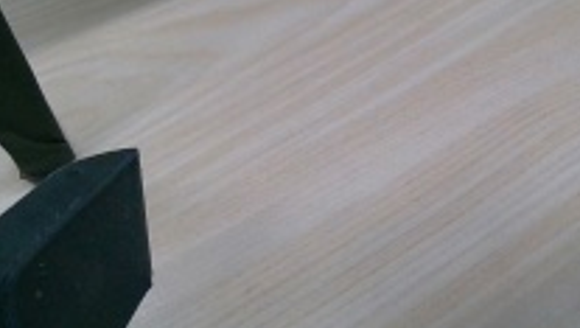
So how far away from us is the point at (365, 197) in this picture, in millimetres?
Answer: 146
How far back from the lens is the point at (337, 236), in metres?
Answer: 0.140
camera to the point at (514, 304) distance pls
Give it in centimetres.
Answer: 12.4
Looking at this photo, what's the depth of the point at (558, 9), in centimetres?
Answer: 18.4
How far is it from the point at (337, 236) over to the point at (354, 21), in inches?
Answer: 3.2
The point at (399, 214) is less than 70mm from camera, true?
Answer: No
